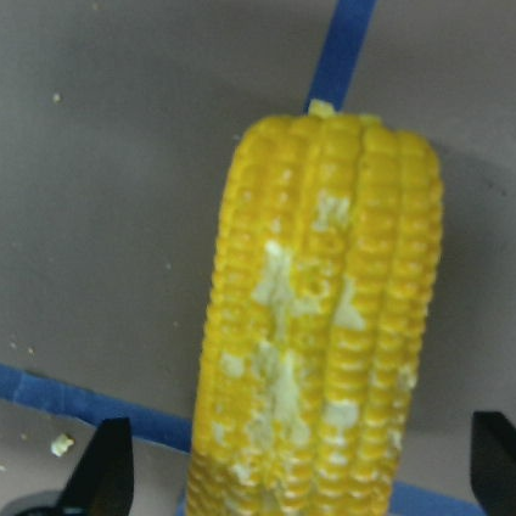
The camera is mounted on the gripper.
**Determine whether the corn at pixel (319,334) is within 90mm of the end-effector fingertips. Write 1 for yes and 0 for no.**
1

